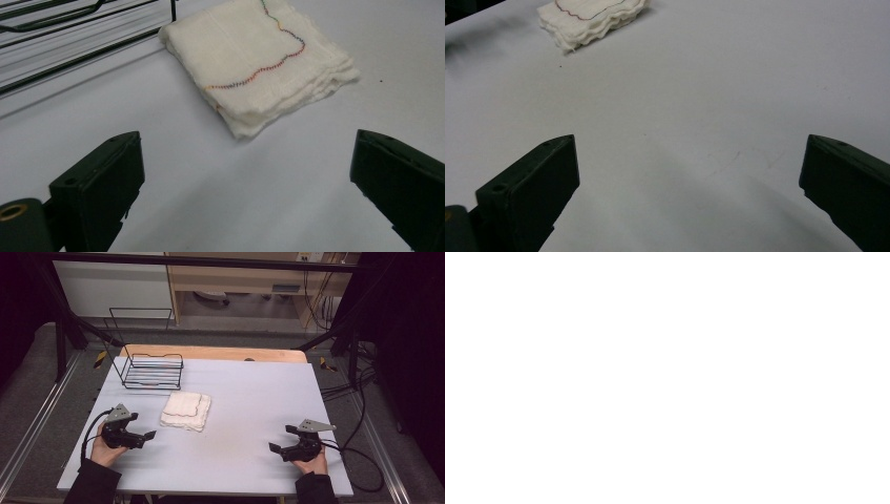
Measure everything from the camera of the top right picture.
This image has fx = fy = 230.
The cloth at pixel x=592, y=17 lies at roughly 290 millimeters from the camera.
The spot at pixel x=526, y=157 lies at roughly 73 millimeters from the camera.
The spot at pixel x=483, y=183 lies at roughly 167 millimeters from the camera.
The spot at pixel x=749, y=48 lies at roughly 203 millimeters from the camera.
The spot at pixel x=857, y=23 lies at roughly 194 millimeters from the camera.
